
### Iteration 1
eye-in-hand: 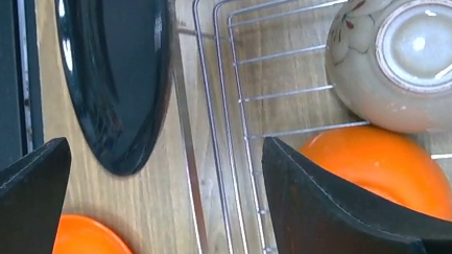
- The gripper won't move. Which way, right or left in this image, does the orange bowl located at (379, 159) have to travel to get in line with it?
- left
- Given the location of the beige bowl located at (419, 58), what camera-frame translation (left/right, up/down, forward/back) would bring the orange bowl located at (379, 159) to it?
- 8mm to the right; 61mm up; 30mm back

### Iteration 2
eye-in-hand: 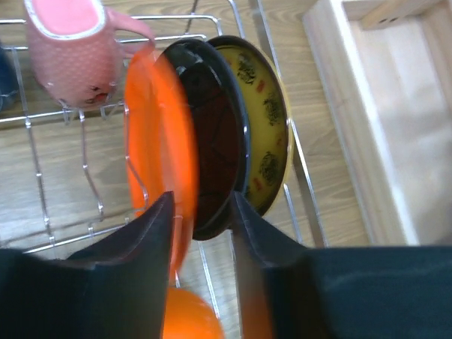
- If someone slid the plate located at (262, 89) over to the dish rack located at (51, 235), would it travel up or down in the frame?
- down
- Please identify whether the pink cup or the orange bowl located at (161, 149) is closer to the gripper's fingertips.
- the orange bowl
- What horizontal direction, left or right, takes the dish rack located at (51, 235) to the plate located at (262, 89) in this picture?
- right
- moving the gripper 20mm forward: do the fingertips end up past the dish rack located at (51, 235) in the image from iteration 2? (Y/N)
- N
